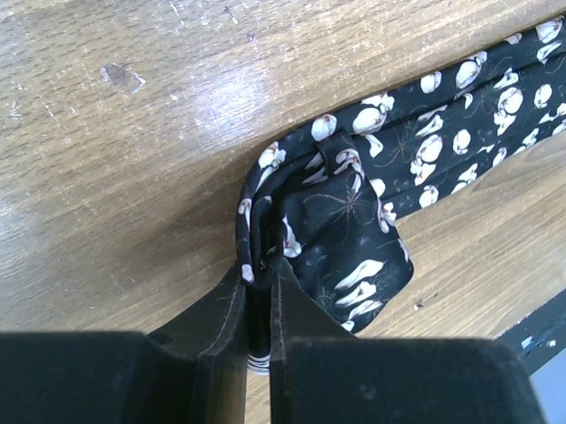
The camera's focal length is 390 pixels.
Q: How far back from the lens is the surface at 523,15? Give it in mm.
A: 190
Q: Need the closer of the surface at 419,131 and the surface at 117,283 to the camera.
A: surface at 117,283
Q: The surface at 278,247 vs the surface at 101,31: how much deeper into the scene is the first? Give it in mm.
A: 27
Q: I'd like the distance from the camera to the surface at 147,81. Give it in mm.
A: 123
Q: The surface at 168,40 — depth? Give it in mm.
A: 121
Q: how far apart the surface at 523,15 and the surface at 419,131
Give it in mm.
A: 83
